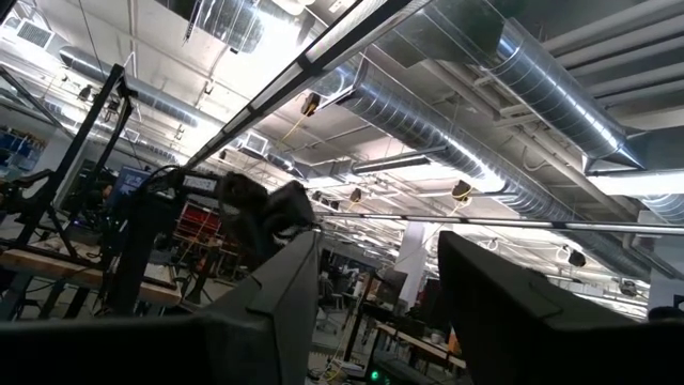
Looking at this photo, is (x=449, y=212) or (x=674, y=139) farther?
(x=449, y=212)

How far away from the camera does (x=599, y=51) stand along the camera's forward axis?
2032 millimetres

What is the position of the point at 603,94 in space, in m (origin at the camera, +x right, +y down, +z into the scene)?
(1.734, -0.640, 2.272)

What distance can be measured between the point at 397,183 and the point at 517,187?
1948 mm

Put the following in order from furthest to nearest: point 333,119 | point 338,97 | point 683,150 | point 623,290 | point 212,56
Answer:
1. point 623,290
2. point 333,119
3. point 212,56
4. point 338,97
5. point 683,150

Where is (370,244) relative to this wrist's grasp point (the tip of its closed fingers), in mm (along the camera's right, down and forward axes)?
(441, 807, 5319)

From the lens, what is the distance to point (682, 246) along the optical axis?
3680mm

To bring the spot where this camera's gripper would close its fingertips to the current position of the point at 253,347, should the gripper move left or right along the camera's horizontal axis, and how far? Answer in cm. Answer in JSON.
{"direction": "left", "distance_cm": 2.4}

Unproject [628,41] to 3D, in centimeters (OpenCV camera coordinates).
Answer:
(160.5, -83.7, 191.5)

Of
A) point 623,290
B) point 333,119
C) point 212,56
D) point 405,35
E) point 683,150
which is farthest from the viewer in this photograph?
point 623,290

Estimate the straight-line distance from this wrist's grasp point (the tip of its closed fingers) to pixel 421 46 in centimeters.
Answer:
199.9

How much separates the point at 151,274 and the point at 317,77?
1.55 m

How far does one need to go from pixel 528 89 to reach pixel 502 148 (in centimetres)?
164.7

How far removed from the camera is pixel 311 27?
2.43m

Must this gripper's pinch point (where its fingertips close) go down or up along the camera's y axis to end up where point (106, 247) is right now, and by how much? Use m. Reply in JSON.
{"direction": "down", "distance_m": 0.279}

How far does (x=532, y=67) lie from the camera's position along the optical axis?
5.950ft

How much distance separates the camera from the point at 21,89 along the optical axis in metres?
4.49

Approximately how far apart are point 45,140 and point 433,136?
4957 mm

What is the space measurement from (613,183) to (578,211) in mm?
1801

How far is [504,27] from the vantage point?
5.692ft

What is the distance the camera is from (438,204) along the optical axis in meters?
5.16

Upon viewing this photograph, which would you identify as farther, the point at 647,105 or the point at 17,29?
the point at 17,29

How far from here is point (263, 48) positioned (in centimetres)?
255.6

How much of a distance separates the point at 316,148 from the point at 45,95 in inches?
145.43

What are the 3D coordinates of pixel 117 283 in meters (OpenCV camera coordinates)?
(-0.423, 0.174, 0.648)

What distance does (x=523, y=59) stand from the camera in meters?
1.78

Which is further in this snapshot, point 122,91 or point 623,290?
point 623,290
